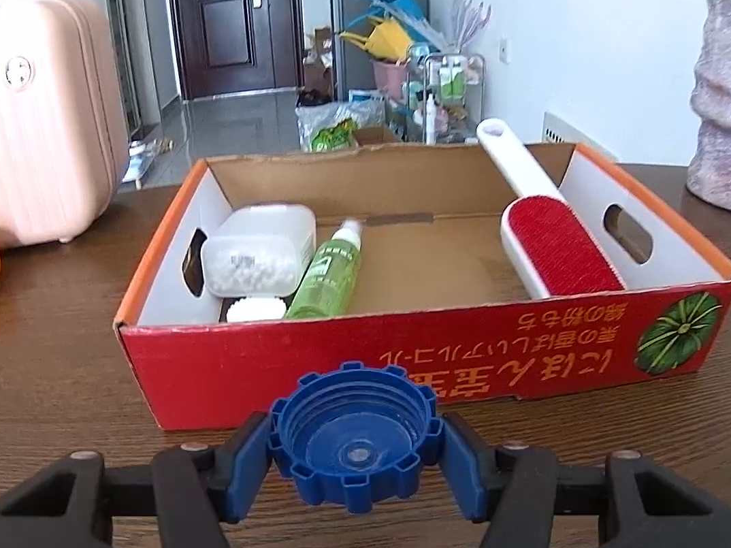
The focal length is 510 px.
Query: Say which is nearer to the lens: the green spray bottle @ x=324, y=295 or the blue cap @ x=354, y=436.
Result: blue cap
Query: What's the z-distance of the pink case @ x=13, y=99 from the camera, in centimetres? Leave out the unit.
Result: 34.1
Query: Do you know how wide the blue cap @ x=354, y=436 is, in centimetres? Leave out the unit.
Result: 4.6
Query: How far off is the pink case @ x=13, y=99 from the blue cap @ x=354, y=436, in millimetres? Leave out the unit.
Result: 413
